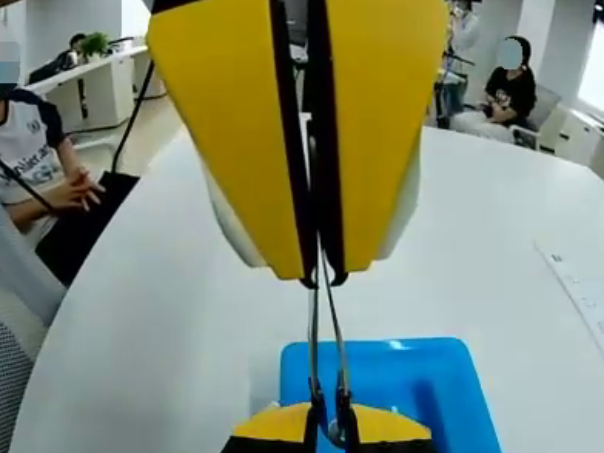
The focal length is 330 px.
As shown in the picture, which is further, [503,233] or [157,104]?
[157,104]

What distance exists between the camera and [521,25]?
9.468ft

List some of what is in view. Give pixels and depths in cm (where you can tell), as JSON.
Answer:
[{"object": "blue container", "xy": [455, 407], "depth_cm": 17.4}, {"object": "tweezers", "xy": [325, 338]}]

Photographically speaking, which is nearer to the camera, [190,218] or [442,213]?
[190,218]

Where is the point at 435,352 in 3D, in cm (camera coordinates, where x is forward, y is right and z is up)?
(19.2, 8.8, -8.3)

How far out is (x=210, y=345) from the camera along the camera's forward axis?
240 mm

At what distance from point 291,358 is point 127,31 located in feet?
17.290

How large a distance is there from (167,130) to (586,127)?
12.976ft

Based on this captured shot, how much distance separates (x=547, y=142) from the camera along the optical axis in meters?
2.984

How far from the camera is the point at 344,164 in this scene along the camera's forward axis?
0.047 metres

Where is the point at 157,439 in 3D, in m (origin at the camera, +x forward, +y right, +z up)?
(0.172, -0.103, -0.140)

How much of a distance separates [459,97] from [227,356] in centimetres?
263.7

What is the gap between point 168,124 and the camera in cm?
289.7

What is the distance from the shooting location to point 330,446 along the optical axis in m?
0.176

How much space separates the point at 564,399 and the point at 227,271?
13.59 inches

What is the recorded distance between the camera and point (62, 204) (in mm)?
681

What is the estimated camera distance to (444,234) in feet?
1.239

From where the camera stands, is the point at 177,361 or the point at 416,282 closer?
the point at 177,361
